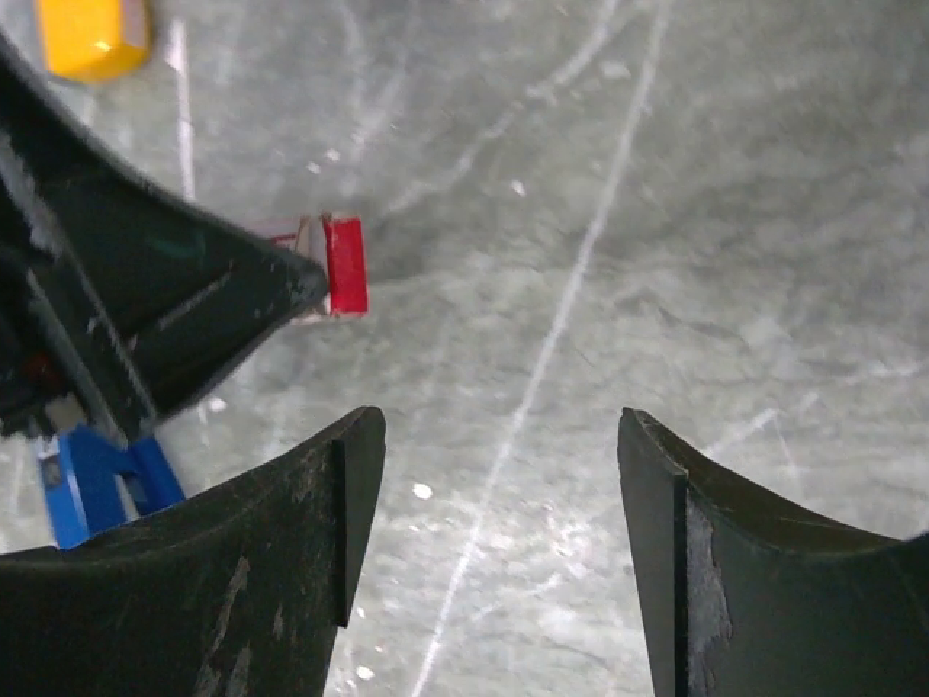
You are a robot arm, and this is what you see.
Prompt: Q: lateral offset of the little orange-yellow block from the end effector's fingertips. Measure in m. Round it.
Response: 0.18m left

Prompt: What's the distance between the gripper's fingertips and the blue stapler, in m? Round it.
Response: About 0.23m

Prompt: How far ahead, along the approach direction, is the little orange-yellow block from the gripper fingers, in m? Round it.
Response: About 0.20m

